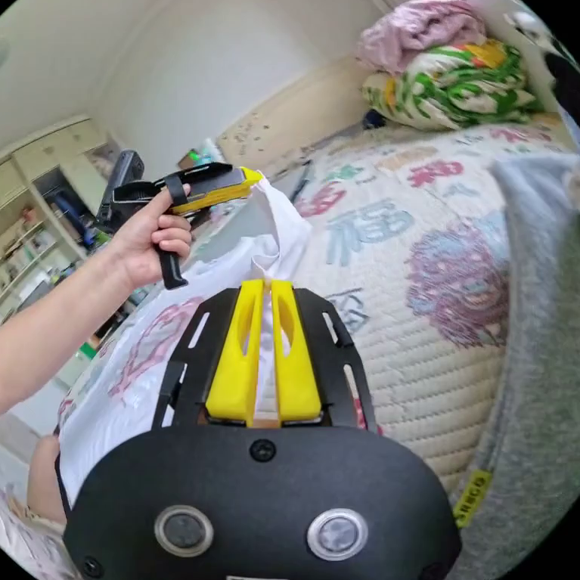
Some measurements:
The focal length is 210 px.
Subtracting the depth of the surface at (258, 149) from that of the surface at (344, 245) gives -179.2 cm.
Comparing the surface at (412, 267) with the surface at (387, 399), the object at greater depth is the surface at (412, 267).
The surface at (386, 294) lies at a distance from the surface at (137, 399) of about 52.3 cm.
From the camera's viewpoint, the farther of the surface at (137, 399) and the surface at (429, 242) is the surface at (137, 399).
